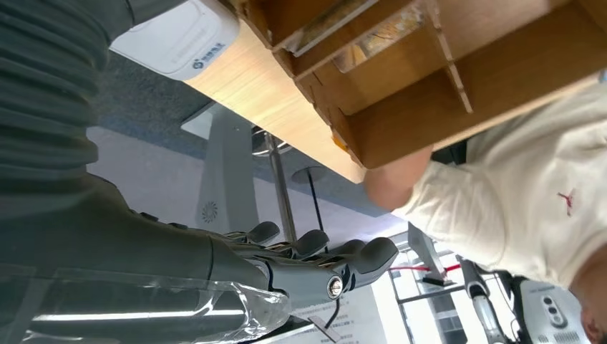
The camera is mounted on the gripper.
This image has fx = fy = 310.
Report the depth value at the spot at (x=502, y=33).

248 millimetres.

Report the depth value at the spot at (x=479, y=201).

631 millimetres.

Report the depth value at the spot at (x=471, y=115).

247 millimetres.

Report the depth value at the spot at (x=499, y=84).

242 millimetres.

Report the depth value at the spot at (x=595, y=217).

611 millimetres.

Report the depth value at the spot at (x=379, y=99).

296 millimetres.

